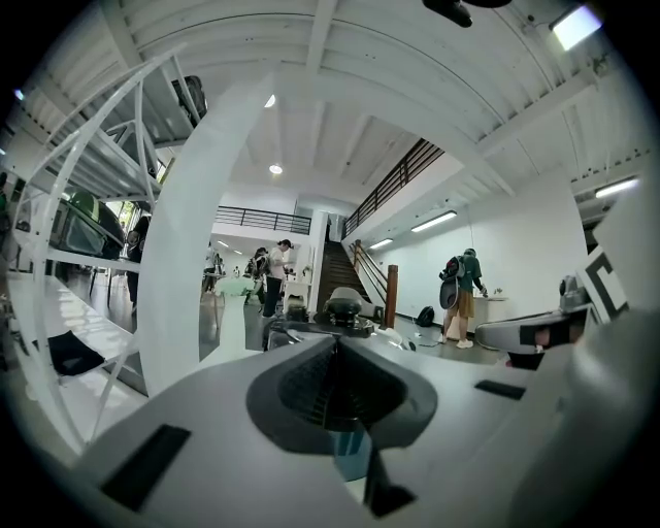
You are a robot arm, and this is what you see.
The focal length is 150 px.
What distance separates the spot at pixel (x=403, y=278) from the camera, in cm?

Roughly 435.4cm

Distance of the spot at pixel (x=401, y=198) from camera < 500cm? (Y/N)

Y

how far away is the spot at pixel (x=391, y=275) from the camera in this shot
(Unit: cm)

Roughly 292.7cm

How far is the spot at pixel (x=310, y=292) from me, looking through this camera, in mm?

Roughly 2570mm

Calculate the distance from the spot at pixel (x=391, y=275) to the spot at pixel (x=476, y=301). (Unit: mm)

Roughly 1693mm

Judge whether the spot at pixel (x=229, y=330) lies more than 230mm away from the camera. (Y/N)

Y

